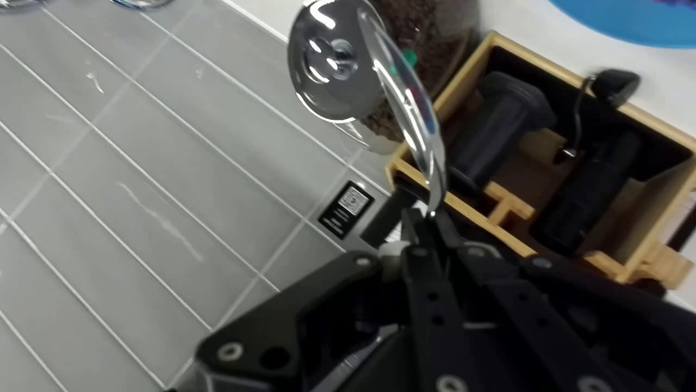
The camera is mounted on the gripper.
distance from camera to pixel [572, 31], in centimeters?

Roughly 38.1 centimeters.

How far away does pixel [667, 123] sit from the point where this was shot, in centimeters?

Around 39.9 centimeters.

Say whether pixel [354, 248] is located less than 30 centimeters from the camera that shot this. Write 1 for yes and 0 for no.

0

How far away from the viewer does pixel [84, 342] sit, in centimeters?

Roughly 60.1 centimeters from the viewpoint.

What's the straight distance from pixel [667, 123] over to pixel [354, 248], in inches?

Close to 15.0 inches.

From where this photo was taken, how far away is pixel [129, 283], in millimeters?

Estimated at 608 millimeters.

